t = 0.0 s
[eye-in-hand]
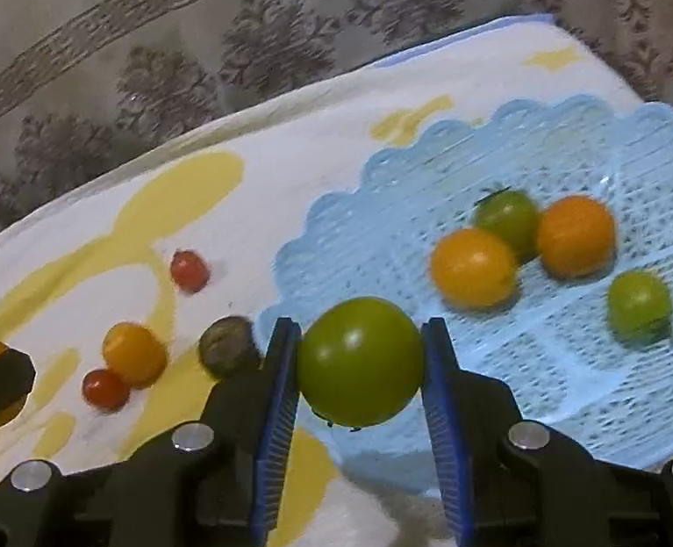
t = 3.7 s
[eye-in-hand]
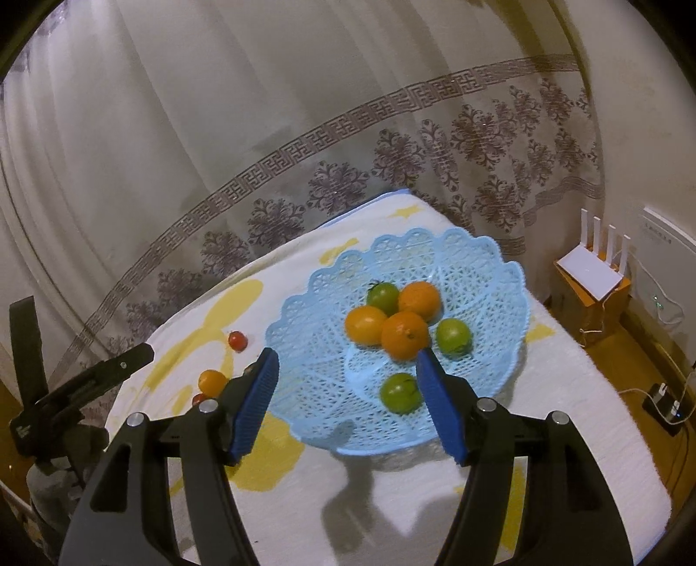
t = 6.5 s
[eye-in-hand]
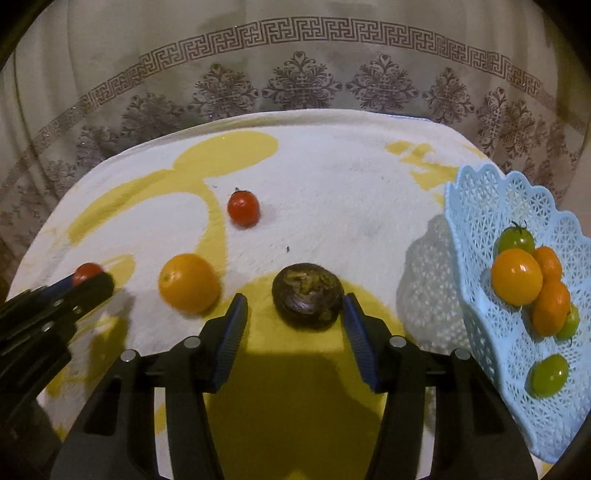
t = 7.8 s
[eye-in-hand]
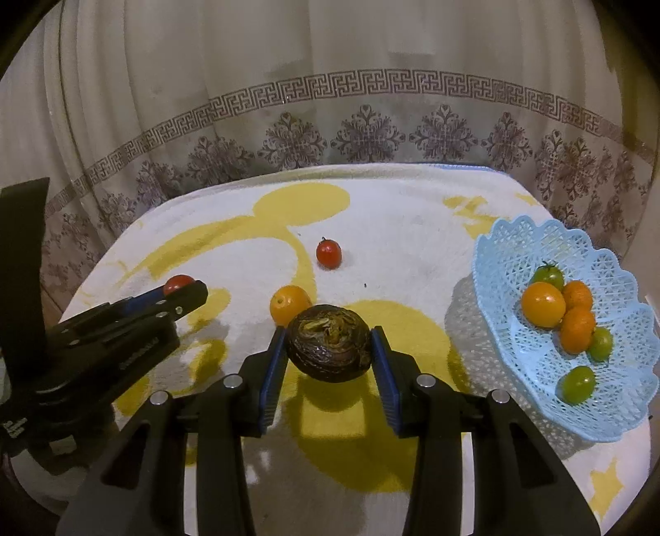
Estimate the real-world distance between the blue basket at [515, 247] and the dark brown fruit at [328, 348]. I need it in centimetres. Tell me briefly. ~20 cm
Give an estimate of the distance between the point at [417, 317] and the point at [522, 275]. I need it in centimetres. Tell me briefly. Close to 11 cm.
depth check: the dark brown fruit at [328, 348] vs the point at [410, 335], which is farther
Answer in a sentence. I'd go with the point at [410, 335].
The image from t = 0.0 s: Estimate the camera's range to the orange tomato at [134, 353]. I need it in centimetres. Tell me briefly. Approximately 31 cm.
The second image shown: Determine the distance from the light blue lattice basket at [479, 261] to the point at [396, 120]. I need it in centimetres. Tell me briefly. roughly 43 cm
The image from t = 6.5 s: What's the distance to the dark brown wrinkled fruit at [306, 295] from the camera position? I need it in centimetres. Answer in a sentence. It's about 11 cm away.
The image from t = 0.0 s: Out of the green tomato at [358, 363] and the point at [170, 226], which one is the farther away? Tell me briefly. Probably the point at [170, 226].
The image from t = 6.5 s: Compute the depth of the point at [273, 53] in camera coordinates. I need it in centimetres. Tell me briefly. 29 cm.
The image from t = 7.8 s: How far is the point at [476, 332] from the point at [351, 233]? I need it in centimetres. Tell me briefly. Roughly 18 cm.
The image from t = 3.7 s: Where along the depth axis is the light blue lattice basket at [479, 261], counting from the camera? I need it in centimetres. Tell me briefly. 21 cm from the camera.
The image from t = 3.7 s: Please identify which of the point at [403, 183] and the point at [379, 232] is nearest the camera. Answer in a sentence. The point at [379, 232] is the nearer one.
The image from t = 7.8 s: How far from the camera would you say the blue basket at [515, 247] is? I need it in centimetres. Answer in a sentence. That's 19 cm.
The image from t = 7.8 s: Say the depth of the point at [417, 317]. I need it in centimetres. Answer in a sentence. The point at [417, 317] sits about 20 cm away.
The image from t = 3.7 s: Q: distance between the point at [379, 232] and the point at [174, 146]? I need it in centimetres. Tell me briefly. About 47 cm.
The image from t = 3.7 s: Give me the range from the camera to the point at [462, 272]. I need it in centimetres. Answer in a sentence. It's 23 cm away.
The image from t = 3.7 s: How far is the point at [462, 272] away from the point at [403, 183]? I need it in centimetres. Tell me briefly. Roughly 40 cm in a straight line.
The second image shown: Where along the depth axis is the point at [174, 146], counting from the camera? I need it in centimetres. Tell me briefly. Depth: 43 cm.
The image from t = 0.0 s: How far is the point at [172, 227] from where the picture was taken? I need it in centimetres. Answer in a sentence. It's about 45 cm away.
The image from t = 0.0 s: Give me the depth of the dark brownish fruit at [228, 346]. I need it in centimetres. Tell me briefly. Depth: 29 cm.
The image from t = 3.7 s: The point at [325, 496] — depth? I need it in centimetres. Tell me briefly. 15 cm, roughly.
